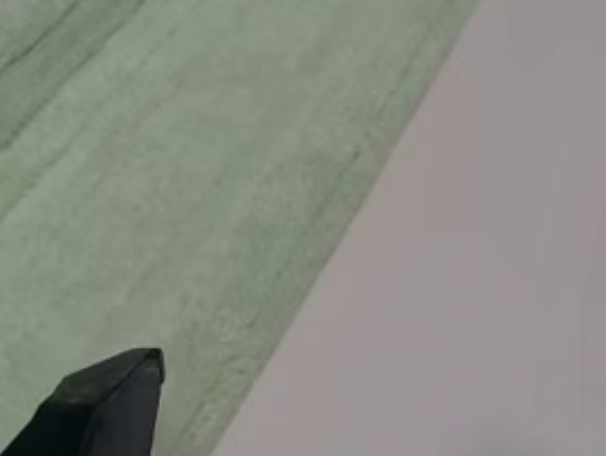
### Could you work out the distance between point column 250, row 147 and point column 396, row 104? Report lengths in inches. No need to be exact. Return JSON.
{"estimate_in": 2}

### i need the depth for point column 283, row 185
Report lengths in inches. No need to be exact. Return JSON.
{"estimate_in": 8}

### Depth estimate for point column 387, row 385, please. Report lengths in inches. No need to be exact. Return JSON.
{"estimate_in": 7}

